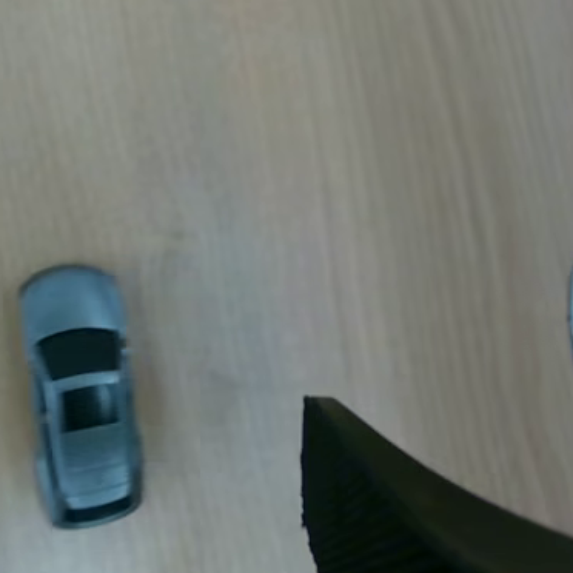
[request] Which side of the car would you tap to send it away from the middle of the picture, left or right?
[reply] right
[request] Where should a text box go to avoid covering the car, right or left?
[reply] right
